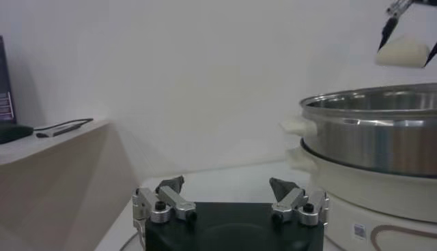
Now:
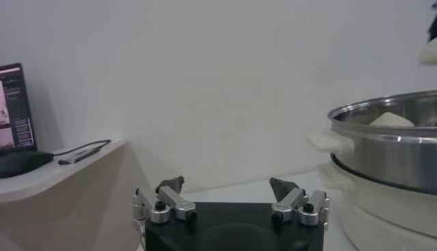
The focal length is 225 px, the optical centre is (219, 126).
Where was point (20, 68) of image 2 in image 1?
[1, 41]
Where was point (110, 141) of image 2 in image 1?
[92, 120]
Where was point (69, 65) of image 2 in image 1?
[54, 41]
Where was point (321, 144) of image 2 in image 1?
[288, 127]
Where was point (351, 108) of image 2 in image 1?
[323, 98]
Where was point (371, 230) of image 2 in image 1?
[329, 208]
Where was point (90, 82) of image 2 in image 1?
[75, 60]
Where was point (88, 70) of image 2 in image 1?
[73, 48]
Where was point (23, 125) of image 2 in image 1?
[3, 99]
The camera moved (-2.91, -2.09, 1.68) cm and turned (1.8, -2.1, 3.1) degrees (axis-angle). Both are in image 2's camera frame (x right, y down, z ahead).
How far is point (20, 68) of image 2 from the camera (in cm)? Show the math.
Same point in image 1: (1, 41)
Lens distortion: small
With the camera's turn undone = (1, 41) rotated by (-1.8, 2.1, -3.1) degrees = (15, 63)
Parallax in x = 15 − 20 = -5 px, too small to triangulate
Estimated depth ≈ 60.5 cm
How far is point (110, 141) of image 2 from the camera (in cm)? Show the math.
Same point in image 1: (92, 120)
Lens distortion: small
With the camera's turn undone = (92, 120) rotated by (-1.8, 2.1, -3.1) degrees = (103, 134)
Parallax in x = 103 − 110 = -7 px, too small to triangulate
Estimated depth ≈ 60.7 cm
